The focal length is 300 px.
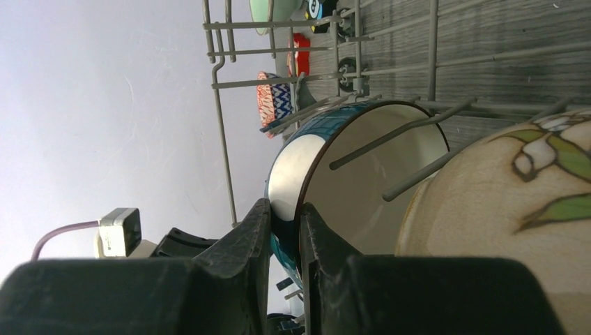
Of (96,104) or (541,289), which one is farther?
(96,104)

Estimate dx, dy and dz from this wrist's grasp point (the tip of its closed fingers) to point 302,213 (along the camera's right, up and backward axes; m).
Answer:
(0.007, 0.001, 0.025)

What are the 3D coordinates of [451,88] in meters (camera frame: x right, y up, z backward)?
(0.116, 0.060, -0.217)

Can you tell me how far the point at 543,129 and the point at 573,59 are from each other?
4.18 inches

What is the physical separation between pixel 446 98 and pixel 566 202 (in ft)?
0.589

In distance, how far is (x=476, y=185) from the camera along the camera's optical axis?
0.082 metres

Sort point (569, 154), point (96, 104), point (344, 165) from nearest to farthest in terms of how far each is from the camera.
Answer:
point (569, 154) < point (344, 165) < point (96, 104)

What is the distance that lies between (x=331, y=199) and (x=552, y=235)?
0.370 ft

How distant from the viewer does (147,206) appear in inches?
27.36

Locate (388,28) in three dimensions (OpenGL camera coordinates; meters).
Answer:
(0.086, 0.128, -0.267)

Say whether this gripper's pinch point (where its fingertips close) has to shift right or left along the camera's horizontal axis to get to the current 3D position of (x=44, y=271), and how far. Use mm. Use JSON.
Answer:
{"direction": "left", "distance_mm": 25}

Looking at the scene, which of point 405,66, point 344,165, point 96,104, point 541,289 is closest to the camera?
point 541,289

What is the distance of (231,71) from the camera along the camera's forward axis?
67.9 centimetres

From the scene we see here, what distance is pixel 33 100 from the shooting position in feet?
1.871

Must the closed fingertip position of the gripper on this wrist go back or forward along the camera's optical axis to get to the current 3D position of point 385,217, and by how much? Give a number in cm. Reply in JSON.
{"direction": "forward", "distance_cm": 3.9}

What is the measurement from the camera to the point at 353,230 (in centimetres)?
18.2

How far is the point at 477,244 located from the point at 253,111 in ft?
2.232

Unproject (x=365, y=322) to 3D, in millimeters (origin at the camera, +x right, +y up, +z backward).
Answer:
(8, -16, -32)

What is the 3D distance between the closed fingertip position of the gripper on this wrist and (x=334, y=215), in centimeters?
3.8

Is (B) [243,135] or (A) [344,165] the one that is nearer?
(A) [344,165]

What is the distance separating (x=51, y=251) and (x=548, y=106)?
849 millimetres

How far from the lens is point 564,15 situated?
14.6cm

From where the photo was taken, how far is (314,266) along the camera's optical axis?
0.238ft

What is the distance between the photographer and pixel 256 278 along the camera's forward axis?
7.2cm

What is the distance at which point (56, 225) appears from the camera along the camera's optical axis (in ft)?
2.102

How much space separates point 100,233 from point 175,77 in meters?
0.441

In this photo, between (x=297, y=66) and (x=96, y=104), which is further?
(x=96, y=104)
